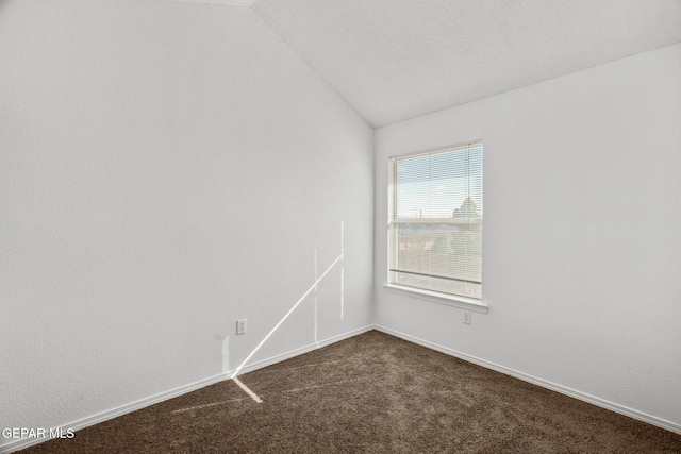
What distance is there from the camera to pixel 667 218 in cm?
198

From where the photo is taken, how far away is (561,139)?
7.80 feet

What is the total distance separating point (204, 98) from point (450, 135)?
2.08 metres

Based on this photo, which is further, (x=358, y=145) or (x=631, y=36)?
(x=358, y=145)

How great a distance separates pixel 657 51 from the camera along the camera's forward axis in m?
2.02

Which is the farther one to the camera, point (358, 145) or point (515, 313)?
point (358, 145)

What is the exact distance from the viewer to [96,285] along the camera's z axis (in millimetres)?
2031

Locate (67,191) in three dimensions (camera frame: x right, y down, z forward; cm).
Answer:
(-157, -20, 194)

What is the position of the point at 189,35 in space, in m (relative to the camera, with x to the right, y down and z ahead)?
(-1.07, -1.37, 2.40)

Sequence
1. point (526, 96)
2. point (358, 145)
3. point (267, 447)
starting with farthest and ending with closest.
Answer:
point (358, 145), point (526, 96), point (267, 447)

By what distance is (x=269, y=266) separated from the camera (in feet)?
9.35

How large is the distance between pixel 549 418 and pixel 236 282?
2.31 m

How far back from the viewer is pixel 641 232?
2.07 m

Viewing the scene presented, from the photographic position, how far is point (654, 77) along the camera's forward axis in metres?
2.03

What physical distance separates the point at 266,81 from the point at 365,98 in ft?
3.31

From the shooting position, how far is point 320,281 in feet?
10.6

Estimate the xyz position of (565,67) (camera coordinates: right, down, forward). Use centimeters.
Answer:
(156, -110, 232)

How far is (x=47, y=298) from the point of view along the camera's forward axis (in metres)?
1.88

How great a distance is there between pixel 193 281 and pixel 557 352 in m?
2.66

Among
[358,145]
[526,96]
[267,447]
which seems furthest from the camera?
[358,145]

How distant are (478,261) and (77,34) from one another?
3.22 metres

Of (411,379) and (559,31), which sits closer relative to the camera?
(559,31)

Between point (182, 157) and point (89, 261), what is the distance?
0.87 meters
